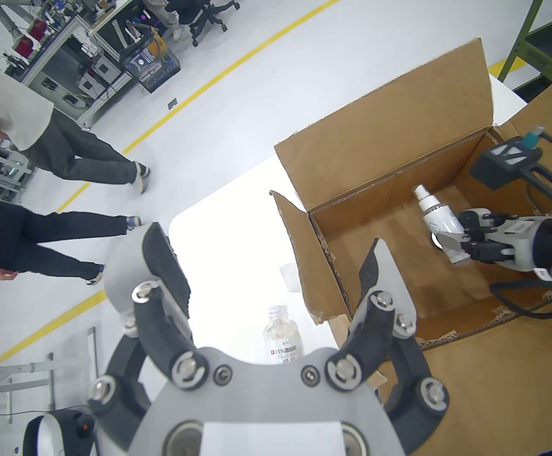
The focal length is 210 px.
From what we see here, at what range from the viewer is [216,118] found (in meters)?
1.765

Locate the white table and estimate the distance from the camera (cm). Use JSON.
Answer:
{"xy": [223, 254], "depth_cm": 57.9}

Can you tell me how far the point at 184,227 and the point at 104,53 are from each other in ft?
10.045

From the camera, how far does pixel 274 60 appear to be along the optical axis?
5.626 feet

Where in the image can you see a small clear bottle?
[282,329]

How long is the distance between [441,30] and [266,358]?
218.8 cm

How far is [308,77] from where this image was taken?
1.519 m

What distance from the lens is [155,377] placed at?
1226 millimetres

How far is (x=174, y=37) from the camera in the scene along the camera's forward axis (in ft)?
8.193

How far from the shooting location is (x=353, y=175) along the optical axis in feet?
1.047

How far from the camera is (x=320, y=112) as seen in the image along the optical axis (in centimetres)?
138.5

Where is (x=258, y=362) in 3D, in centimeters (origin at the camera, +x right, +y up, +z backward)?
(-2.1, -30.1, -46.1)

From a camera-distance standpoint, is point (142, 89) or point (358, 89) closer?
point (358, 89)

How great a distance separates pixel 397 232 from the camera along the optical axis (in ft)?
1.393

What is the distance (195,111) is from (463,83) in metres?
2.123

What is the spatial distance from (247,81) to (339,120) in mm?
1892

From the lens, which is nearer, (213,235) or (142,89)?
(213,235)

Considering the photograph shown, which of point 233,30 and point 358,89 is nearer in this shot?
point 358,89

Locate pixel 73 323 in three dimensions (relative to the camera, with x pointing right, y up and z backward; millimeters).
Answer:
(-1692, -809, -1671)
